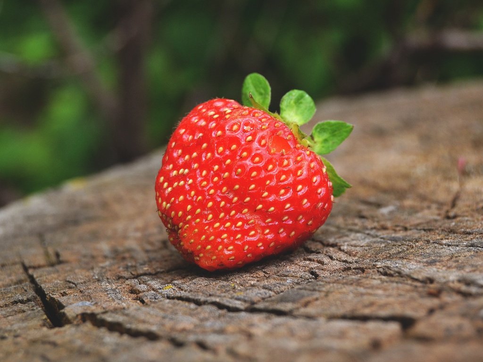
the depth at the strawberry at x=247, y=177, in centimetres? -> Approximately 14 cm.
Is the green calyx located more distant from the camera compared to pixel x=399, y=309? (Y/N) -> Y.
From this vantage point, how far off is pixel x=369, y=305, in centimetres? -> Approximately 12 cm.
